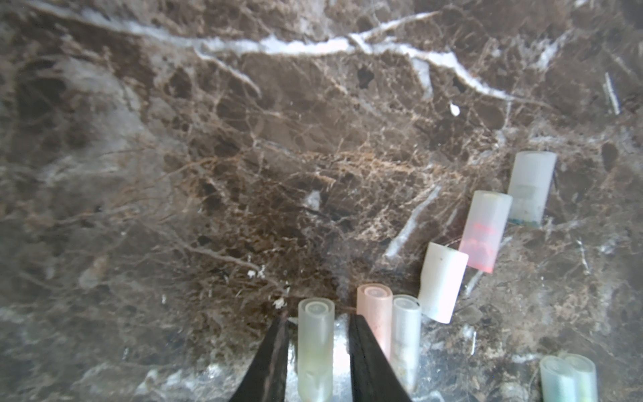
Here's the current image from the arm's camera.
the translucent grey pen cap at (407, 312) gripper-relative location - Right by 3.9 cm, up by 0.2 cm, forward by 0.6 cm
